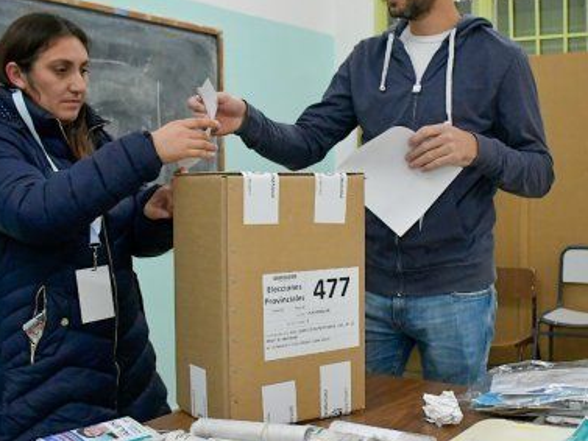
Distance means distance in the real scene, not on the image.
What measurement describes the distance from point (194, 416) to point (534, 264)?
368 centimetres

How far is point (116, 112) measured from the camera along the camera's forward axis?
372 cm

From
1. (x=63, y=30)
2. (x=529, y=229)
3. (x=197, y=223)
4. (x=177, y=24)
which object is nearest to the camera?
(x=197, y=223)

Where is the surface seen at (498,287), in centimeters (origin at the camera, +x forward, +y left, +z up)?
(469, -115, -38)

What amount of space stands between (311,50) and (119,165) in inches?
157

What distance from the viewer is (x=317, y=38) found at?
526 cm

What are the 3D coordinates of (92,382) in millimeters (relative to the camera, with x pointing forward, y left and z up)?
(1497, 354, -286)

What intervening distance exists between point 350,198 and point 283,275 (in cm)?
18

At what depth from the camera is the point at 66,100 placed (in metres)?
1.60

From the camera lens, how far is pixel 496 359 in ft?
15.3

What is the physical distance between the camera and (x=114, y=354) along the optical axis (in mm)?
1553

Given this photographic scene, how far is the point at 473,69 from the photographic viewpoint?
5.89ft

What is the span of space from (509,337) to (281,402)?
11.3 ft

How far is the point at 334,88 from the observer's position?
6.56 feet

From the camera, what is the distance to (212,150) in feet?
4.67

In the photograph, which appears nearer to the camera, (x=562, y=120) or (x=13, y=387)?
(x=13, y=387)

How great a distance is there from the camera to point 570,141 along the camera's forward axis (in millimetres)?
4632

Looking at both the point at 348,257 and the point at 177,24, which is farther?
the point at 177,24

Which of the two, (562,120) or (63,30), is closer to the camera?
(63,30)

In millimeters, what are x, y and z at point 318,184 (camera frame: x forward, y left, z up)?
(1384, -41, 58)

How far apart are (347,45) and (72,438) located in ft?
14.8

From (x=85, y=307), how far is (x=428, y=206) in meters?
0.68

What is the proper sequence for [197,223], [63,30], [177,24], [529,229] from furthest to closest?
[529,229] → [177,24] → [63,30] → [197,223]
